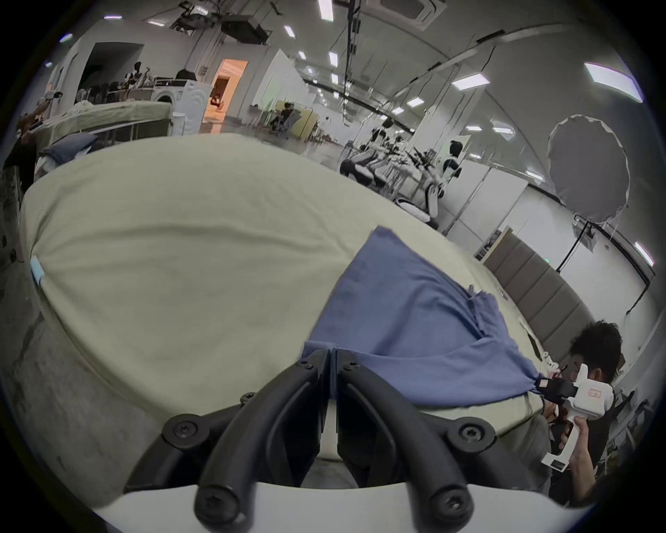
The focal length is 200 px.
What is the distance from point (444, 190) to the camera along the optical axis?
248.7 centimetres

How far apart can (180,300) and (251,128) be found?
7219 mm

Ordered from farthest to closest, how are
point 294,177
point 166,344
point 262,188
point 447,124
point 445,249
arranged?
point 447,124 → point 445,249 → point 294,177 → point 262,188 → point 166,344

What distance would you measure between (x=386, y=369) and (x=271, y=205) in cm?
33.3

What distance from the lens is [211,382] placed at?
0.110m

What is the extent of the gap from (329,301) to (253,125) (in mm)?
7609

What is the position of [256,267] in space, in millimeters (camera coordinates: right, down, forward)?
(-90, -1, 219)

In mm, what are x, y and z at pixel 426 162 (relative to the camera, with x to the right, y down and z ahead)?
(1192, -1341, 2113)

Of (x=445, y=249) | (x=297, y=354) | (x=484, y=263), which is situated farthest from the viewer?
(x=484, y=263)

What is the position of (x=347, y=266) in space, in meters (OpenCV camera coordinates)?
(0.021, -0.002, 0.302)

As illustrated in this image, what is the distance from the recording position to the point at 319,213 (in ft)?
1.374

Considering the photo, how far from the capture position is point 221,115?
4.838 metres

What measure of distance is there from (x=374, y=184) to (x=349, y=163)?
132.9 centimetres

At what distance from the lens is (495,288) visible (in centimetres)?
84.5

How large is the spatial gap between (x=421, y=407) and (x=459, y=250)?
3.987ft

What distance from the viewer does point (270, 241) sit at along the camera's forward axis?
0.876ft

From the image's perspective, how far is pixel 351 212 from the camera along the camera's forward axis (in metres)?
0.537

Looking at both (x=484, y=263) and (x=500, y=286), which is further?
(x=484, y=263)

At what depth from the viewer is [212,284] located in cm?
17.3

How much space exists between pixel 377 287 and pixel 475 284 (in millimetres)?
615

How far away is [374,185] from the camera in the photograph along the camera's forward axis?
15.352ft

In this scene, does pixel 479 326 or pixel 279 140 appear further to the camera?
pixel 279 140

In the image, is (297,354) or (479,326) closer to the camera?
(297,354)
